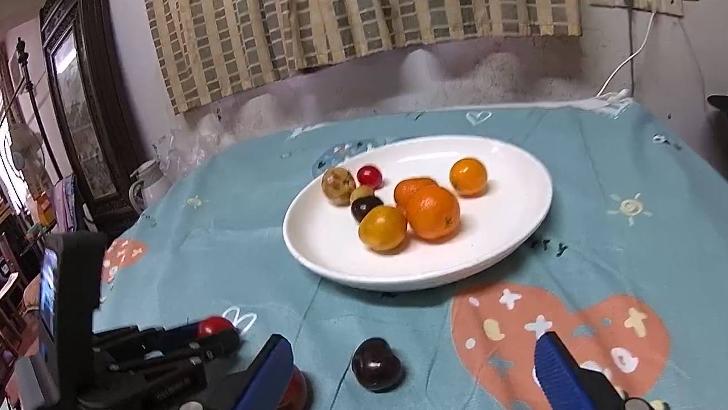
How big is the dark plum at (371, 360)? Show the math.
Physical size: about 3.4 cm
Opposite edges: (359, 344), (393, 389)
Size in pixels = sqrt((393 - 359)^2 + (389 - 344)^2) = 56 px
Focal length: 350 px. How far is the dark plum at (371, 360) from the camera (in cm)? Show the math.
Depth = focal length * physical size / size in pixels = 350 * 3.4 / 56 = 21.2 cm
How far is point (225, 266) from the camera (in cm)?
33.5
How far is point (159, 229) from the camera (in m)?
0.442
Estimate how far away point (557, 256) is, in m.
0.258
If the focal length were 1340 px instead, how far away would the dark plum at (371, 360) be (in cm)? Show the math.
Depth = focal length * physical size / size in pixels = 1340 * 3.4 / 56 = 81.4 cm
